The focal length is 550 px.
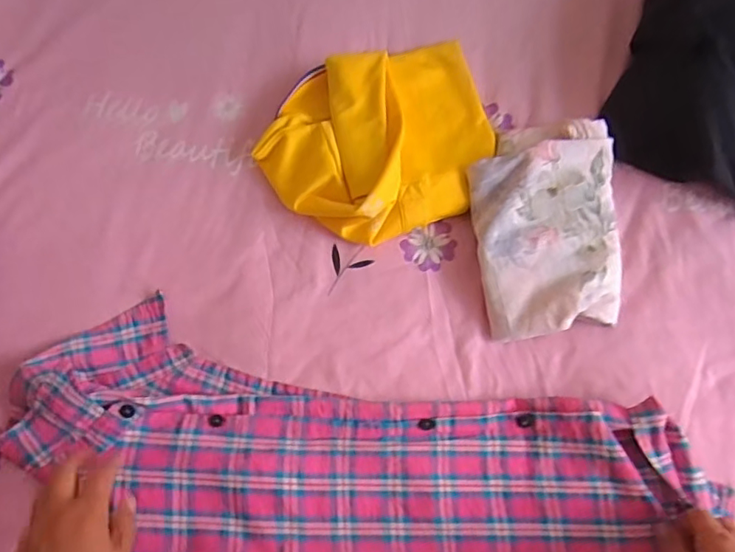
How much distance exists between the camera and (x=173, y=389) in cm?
55.3

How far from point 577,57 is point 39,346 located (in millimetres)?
679

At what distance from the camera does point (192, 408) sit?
0.534m

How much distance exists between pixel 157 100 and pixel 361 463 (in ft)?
1.525

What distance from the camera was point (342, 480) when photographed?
51.8 centimetres

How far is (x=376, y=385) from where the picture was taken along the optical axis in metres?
0.556

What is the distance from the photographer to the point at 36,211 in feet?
1.964

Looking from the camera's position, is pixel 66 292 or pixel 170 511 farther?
pixel 66 292

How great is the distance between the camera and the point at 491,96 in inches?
25.72

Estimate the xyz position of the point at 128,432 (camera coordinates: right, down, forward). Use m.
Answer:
(-0.227, 0.148, 0.521)

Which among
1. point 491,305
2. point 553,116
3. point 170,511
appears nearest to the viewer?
point 170,511

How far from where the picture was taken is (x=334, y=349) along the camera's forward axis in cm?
56.4

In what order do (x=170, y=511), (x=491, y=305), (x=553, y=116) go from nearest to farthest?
(x=170, y=511) → (x=491, y=305) → (x=553, y=116)

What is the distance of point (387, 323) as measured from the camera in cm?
57.2

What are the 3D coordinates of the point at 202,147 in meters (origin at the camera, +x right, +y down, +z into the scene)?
(-0.187, -0.146, 0.624)

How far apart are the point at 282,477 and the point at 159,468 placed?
0.379 ft

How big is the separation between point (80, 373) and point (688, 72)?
70.5 centimetres

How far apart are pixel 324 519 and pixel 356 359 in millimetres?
153

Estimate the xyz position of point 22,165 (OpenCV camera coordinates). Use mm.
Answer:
(-383, -122, 609)

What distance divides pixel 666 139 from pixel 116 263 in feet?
2.075

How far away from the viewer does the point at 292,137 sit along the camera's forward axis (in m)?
0.597

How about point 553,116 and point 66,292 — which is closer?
point 66,292
